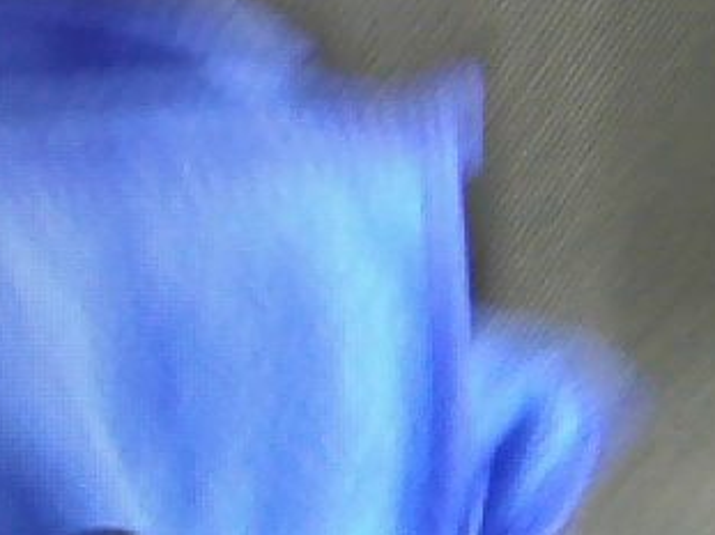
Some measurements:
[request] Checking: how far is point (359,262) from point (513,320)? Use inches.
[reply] ~1.6 inches
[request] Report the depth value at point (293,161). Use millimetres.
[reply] ~185 millimetres
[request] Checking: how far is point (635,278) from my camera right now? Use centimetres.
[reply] ~23.4 centimetres
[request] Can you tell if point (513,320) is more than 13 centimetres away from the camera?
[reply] Yes
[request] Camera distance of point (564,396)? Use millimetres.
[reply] ~225 millimetres
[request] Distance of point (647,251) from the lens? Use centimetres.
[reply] ~23.4 centimetres
